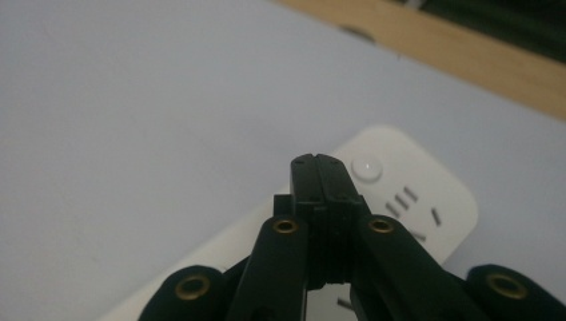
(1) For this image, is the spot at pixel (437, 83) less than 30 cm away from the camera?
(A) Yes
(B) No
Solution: A
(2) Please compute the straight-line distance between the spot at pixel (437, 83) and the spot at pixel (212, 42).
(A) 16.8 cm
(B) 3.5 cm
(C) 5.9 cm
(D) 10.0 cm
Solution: A
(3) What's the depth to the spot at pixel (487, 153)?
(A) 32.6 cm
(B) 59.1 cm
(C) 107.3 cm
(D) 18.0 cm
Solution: D
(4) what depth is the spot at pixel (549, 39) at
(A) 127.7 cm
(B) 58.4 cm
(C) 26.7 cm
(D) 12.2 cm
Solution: A
